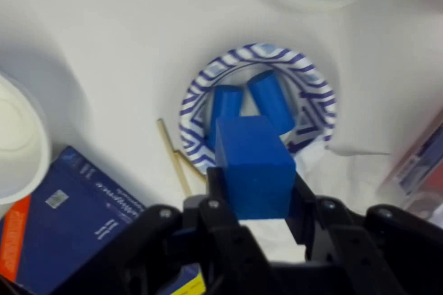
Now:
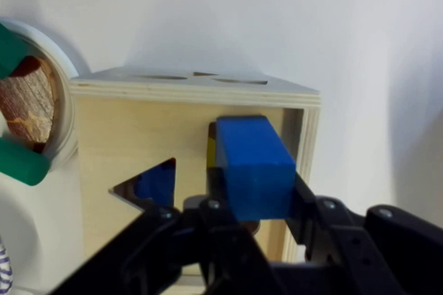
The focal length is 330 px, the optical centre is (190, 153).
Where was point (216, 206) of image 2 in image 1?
on the gripper
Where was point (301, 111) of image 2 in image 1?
out of view
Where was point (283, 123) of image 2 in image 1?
out of view
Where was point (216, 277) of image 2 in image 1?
on the gripper
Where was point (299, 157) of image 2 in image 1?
out of view
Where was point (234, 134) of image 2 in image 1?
moved
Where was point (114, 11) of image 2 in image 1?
out of view
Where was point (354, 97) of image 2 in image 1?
out of view
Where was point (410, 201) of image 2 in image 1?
out of view
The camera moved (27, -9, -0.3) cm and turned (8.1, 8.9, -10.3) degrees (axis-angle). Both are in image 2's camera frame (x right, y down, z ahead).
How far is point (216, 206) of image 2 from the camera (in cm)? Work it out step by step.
Same point in image 1: it moves with the camera, so can't triangulate
Depth by eye ≈ 12.5 cm
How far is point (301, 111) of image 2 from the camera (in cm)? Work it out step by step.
Same point in image 1: out of view, so can't triangulate
Depth by eye ≈ 18.0 cm
